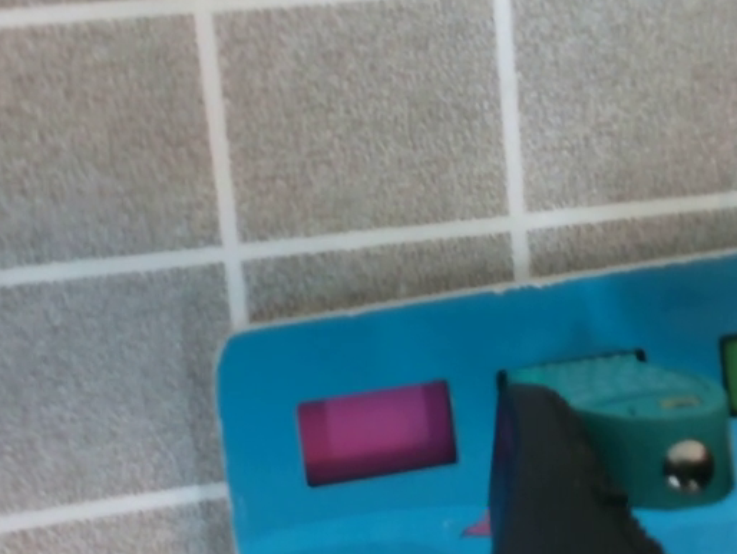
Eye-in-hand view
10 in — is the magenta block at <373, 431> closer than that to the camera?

Yep

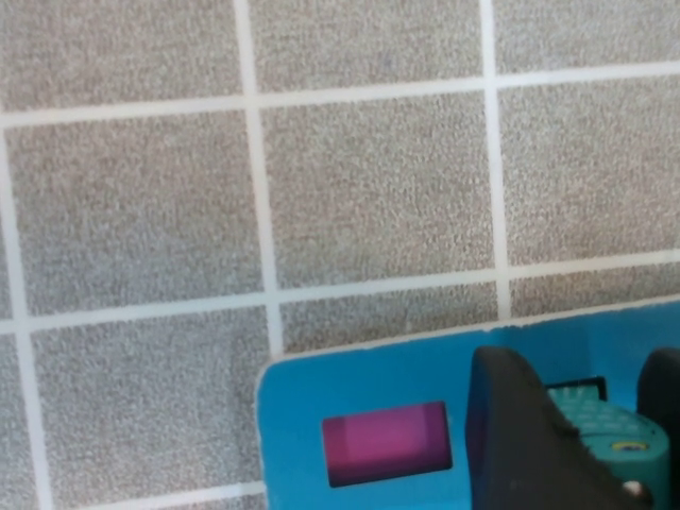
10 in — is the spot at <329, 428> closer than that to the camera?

Yep

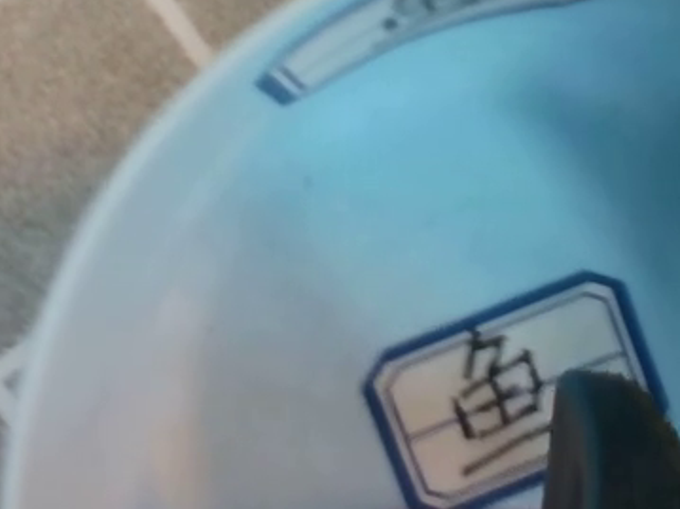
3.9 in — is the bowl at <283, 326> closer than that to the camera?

Nope

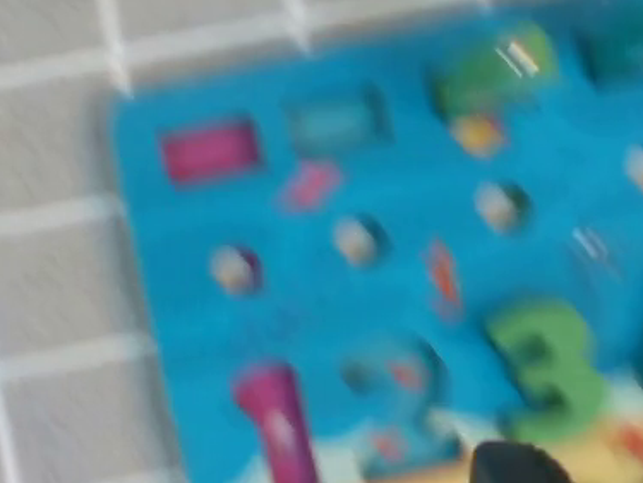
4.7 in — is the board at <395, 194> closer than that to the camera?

Nope

